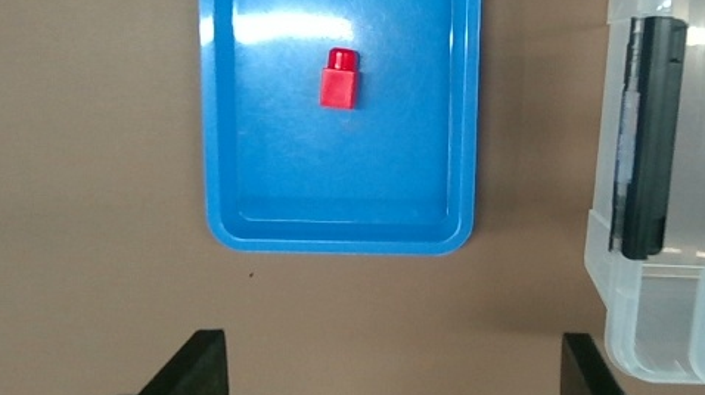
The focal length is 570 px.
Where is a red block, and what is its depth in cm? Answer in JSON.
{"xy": [341, 78], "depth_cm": 53.9}
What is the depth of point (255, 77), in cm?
57.0
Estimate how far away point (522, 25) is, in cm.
57.1
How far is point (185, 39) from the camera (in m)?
0.566
